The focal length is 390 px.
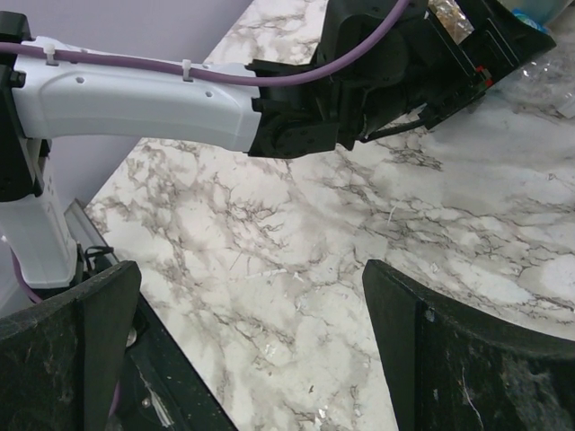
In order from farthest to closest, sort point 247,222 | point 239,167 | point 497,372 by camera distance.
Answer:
1. point 239,167
2. point 247,222
3. point 497,372

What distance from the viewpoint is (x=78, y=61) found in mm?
284

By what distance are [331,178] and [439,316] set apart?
1.441ft

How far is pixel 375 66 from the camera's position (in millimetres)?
313

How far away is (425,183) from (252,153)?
0.722ft

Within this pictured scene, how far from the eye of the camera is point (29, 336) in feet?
0.25

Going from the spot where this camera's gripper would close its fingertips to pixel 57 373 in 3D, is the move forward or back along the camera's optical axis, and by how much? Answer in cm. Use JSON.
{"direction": "back", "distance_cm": 6.2}

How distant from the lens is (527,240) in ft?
1.27

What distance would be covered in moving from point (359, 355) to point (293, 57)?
492 millimetres

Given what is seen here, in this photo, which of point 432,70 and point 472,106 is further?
point 472,106

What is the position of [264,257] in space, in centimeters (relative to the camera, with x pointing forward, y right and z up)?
(51.7, -3.1, -5.5)

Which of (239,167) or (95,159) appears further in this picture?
(95,159)

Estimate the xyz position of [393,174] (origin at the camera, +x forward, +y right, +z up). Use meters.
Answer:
(0.483, 0.129, 0.050)

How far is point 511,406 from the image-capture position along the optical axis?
6.3 centimetres

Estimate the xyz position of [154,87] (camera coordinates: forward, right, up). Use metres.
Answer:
(0.293, -0.102, 0.098)

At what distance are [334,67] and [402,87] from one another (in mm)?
83

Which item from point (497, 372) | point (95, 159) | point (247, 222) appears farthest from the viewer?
point (95, 159)

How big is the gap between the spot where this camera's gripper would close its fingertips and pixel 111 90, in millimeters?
211

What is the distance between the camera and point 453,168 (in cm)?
45.3

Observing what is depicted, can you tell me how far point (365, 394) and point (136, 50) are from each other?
0.71 m

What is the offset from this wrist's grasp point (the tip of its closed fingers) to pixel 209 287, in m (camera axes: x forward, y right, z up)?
(0.389, -0.094, -0.081)

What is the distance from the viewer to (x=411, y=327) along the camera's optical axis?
0.10m

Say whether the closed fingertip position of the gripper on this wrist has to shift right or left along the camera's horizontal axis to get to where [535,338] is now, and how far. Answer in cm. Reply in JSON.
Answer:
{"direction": "right", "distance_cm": 6.1}

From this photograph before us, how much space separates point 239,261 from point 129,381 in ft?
0.75

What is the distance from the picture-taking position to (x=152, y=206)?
0.67 meters

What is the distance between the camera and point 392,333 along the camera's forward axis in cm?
11.8

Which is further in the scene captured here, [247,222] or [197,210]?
[197,210]
